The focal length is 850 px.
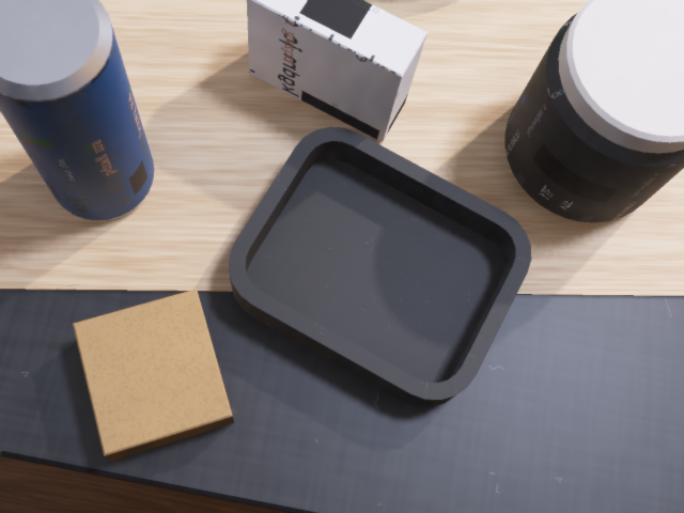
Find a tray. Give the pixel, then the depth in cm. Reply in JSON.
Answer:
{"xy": [379, 266], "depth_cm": 43.5}

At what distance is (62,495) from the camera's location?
3.618 ft

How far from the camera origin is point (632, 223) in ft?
1.50

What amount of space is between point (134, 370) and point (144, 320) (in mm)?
24

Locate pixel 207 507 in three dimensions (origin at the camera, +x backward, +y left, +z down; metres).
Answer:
(-1.113, 0.175, 0.327)

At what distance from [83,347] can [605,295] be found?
10.33 inches

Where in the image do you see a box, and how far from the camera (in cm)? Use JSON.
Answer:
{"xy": [336, 57], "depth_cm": 40.7}

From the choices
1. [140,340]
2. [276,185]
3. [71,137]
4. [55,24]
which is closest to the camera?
[55,24]

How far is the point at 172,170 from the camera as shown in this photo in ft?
1.46

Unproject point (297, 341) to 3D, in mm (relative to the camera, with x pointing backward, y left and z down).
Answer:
(-420, 22, 42)

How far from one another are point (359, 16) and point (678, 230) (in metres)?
0.21

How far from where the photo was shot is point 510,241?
1.398ft

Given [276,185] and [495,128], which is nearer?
[276,185]

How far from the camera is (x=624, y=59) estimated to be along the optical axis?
1.227ft

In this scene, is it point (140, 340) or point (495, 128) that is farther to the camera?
point (495, 128)

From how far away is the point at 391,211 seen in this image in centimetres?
44.5

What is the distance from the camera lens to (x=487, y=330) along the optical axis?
1.334ft

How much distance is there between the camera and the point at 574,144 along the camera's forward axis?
0.39 m

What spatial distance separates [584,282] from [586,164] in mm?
77

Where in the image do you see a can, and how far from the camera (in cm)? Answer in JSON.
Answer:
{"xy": [74, 105], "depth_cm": 32.0}
